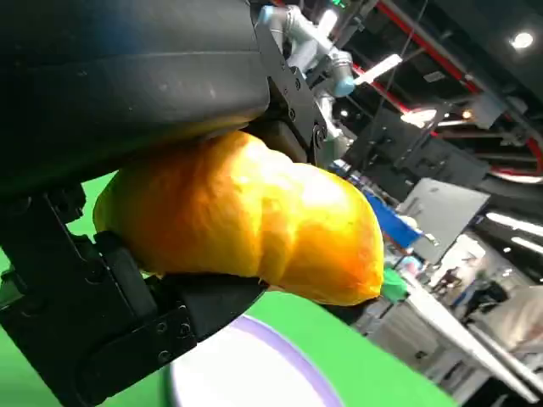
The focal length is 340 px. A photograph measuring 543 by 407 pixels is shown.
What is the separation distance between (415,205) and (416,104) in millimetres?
3966

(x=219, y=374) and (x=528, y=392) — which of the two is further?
(x=528, y=392)

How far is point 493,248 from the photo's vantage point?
486.1cm

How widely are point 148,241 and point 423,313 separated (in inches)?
48.97

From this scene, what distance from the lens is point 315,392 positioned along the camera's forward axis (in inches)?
13.56

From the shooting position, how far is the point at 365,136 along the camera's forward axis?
2.637 meters

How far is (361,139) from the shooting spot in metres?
2.650

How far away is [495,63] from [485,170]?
2.180 m

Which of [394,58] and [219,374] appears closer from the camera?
[219,374]

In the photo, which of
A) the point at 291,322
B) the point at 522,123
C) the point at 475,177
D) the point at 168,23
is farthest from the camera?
the point at 522,123

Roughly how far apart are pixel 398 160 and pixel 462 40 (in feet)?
7.110

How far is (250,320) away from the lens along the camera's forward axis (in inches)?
14.25

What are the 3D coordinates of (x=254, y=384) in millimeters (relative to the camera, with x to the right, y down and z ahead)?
(-20, 168, 309)

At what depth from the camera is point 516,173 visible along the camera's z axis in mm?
4791

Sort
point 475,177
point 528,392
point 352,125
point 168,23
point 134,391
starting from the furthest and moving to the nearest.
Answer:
point 352,125 > point 475,177 > point 528,392 > point 134,391 > point 168,23

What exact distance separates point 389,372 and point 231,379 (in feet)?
1.312

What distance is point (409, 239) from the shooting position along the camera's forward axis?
3.720 ft

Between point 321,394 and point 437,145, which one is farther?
point 437,145

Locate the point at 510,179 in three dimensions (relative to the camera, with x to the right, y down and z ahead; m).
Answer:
(3.417, -0.375, 4.824)

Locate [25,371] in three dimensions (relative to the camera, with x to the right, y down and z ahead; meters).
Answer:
(-0.143, 0.096, 0.188)

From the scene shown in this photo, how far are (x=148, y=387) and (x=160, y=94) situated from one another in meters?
0.238

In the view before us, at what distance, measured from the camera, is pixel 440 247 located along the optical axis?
4.524 feet

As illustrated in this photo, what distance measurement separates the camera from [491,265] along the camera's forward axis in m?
4.876
